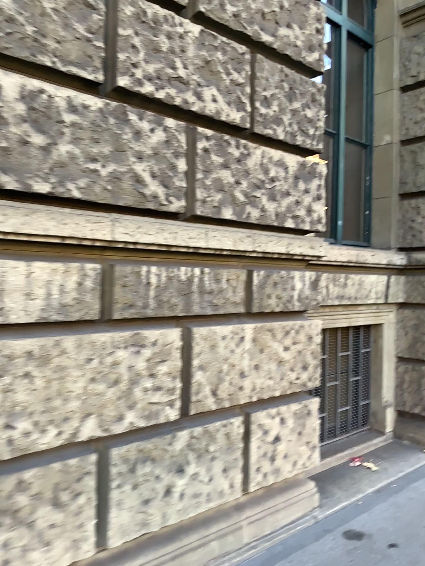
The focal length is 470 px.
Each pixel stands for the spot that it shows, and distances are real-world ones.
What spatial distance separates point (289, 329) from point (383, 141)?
8.28 feet

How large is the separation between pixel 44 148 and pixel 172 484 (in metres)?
1.67

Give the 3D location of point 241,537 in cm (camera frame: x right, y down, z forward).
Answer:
(17, 146, 263)

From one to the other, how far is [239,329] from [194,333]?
0.32m

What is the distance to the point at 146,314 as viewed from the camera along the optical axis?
221 centimetres

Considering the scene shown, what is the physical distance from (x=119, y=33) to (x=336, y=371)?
3153 mm

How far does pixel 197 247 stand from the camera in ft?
7.97

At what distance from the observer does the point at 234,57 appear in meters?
2.57

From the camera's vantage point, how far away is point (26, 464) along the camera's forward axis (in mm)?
1831

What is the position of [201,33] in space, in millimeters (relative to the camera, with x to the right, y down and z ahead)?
(-52, -1248, 2406)

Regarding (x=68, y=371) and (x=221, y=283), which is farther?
(x=221, y=283)

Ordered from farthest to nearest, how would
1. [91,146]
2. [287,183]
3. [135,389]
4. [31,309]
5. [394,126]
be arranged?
[394,126] > [287,183] > [135,389] > [91,146] > [31,309]

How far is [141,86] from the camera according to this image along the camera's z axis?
7.13 feet

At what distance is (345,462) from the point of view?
12.5 feet

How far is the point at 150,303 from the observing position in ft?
7.31

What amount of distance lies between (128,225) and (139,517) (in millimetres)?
1360

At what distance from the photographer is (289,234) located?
2.87 meters

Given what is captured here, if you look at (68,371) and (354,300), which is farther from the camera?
(354,300)

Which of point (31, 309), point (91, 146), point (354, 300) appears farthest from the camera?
point (354, 300)

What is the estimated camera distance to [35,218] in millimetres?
1816

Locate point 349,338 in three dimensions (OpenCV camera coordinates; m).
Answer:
(1.24, 0.55, 4.22)

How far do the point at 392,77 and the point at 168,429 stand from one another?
3.89 m

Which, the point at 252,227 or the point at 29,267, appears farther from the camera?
the point at 252,227
